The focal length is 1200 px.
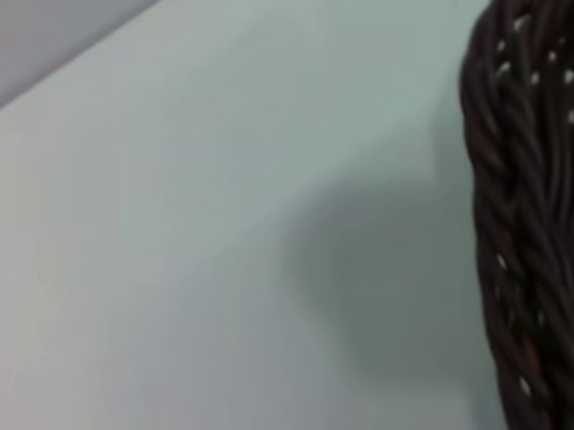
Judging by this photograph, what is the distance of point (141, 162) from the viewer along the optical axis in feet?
1.347

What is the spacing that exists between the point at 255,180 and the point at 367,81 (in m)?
0.050

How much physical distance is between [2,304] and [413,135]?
5.84 inches

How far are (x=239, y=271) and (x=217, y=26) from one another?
0.087 meters

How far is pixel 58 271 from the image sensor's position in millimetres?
414

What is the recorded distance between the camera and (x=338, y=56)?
40.3 centimetres

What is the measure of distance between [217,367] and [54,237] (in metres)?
0.076

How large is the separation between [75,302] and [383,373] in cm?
10.7

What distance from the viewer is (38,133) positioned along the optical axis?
424mm

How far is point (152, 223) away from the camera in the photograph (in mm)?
404

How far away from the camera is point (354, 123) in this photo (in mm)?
394

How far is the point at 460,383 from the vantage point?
367mm

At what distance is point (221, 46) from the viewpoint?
16.28 inches

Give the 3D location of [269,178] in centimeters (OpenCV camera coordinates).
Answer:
(-0.6, -1.2, 39.6)

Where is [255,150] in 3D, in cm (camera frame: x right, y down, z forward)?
(-1.1, -2.1, 40.0)

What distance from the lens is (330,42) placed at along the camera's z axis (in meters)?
0.405

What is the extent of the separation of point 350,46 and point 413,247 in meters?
0.074

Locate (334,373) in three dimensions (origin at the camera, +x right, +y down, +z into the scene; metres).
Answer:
(0.015, 0.049, 0.376)
